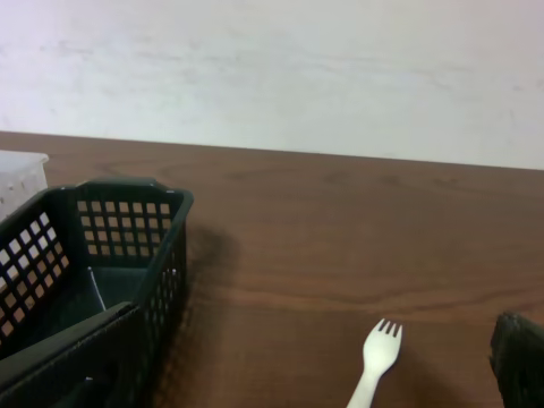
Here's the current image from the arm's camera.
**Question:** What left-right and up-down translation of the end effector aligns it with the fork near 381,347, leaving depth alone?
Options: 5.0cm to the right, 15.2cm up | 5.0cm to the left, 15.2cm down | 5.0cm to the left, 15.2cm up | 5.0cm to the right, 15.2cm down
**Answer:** 5.0cm to the right, 15.2cm down

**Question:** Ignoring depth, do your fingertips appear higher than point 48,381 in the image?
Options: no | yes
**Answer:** yes

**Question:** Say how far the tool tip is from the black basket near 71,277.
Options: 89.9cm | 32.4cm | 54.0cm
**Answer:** 32.4cm

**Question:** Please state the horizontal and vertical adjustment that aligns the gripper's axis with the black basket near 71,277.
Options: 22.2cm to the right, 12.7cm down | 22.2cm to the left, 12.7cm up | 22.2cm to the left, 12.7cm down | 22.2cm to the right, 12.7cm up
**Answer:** 22.2cm to the left, 12.7cm down

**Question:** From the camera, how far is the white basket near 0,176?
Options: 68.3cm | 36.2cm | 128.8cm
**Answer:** 36.2cm

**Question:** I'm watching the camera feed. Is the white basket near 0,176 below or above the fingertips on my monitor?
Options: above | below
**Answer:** above

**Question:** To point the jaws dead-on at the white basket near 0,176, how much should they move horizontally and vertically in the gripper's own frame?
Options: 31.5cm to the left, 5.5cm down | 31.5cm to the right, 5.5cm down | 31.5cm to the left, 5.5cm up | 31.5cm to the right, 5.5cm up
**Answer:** 31.5cm to the left, 5.5cm down

